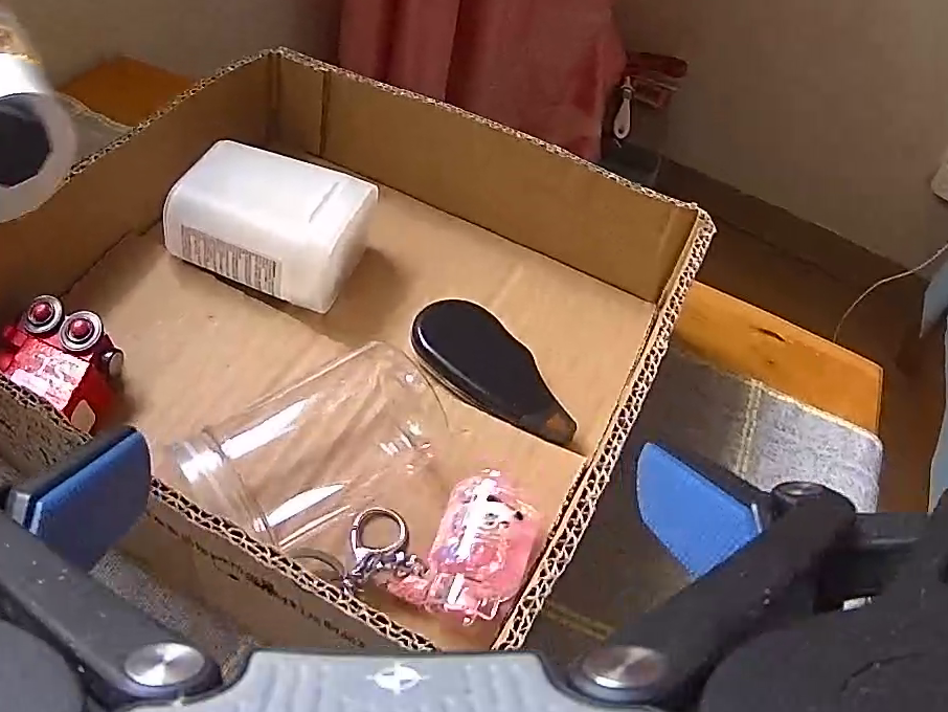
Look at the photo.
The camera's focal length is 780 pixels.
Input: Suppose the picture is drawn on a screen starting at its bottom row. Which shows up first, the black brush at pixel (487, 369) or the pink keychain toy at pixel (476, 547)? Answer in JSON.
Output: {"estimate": "the pink keychain toy"}
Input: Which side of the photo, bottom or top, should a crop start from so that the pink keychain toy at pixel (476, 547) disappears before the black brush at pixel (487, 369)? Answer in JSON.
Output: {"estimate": "bottom"}
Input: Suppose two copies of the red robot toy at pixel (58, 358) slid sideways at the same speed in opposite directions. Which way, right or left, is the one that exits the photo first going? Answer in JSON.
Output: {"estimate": "left"}
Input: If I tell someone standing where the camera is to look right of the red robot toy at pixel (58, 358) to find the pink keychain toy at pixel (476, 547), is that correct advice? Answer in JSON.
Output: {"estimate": "yes"}
